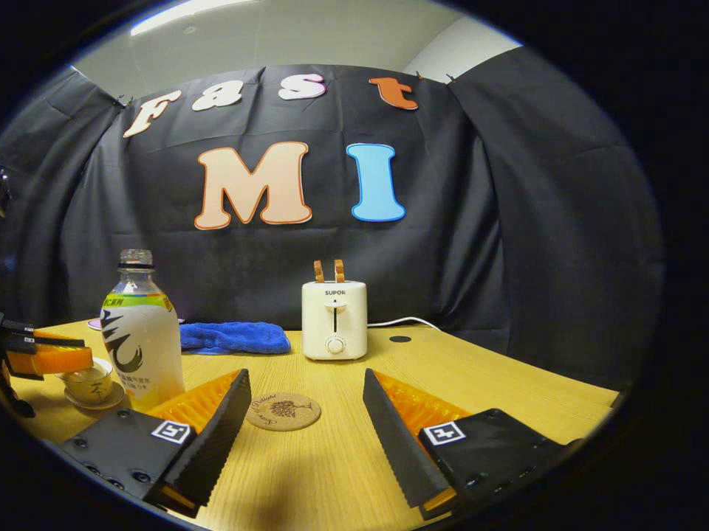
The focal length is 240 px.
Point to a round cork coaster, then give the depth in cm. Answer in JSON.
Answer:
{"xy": [282, 411], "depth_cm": 27.2}

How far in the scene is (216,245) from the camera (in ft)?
2.548

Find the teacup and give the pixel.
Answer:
(88, 386)

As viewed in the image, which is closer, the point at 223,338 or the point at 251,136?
the point at 223,338

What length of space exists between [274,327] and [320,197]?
0.571 metres

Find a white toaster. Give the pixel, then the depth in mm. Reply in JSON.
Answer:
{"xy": [334, 318], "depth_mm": 502}

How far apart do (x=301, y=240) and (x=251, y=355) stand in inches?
19.65

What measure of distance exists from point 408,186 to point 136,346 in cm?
105.0

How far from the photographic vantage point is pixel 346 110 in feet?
3.083

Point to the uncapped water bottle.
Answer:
(142, 339)

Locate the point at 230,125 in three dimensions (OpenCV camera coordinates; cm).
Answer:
(-53.5, -75.2, 80.5)

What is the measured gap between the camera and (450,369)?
435 mm

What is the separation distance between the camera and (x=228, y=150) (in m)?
0.796

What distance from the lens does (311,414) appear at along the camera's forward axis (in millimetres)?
271

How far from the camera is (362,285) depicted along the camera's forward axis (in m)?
0.529

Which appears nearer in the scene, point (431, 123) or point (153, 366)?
point (153, 366)

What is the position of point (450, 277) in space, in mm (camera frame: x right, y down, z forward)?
(411, 55, 947)

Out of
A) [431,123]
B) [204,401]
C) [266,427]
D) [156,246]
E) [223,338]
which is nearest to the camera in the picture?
[204,401]

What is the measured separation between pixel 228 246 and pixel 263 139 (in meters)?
0.558

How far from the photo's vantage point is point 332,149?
35.46 inches

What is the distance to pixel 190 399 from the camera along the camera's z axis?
0.085 m
